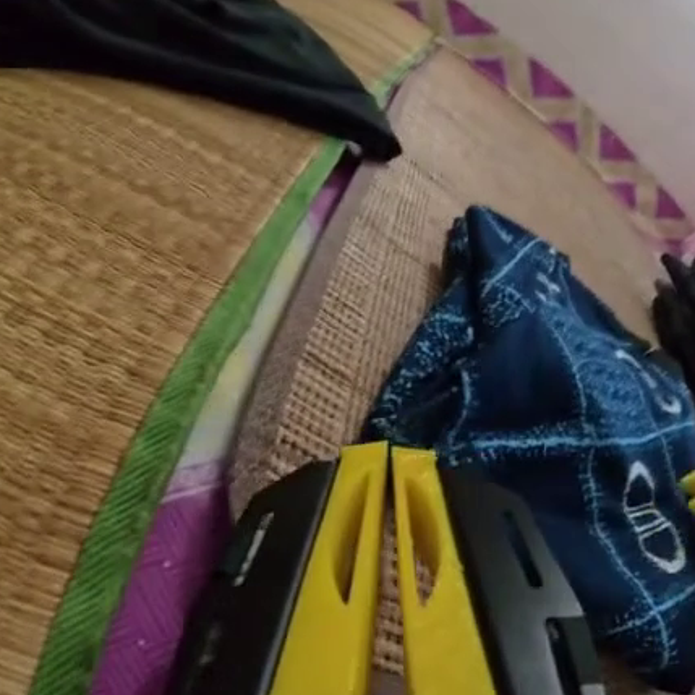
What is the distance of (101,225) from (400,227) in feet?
0.870

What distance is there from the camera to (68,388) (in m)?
0.162

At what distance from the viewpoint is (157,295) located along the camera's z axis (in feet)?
0.702

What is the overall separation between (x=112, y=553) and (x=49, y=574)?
23mm

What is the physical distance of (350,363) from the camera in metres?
0.271

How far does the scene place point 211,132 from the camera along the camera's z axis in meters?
0.329

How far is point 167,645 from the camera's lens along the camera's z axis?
5.53 inches

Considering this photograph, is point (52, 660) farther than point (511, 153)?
No

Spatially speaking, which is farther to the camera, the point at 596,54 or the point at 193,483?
the point at 596,54

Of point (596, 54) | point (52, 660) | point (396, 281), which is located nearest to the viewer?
point (52, 660)

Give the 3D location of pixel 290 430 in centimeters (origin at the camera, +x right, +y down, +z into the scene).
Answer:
(-2.8, 3.9, 21.8)

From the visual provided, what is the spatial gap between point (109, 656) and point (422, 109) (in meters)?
0.800

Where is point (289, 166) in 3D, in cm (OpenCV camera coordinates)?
(-4.7, -14.4, 35.4)

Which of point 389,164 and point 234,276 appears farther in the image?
point 389,164

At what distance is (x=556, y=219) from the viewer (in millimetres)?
781

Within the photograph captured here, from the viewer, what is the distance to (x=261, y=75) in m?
0.374

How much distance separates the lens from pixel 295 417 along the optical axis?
0.225 metres

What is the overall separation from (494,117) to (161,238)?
1.105 m

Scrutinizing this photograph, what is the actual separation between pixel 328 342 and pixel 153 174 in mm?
153

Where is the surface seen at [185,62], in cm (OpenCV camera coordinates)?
(-13.3, -23.5, 33.1)

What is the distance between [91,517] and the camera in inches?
5.38

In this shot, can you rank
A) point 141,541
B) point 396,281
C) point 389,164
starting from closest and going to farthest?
1. point 141,541
2. point 396,281
3. point 389,164

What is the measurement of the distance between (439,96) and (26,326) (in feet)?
2.992
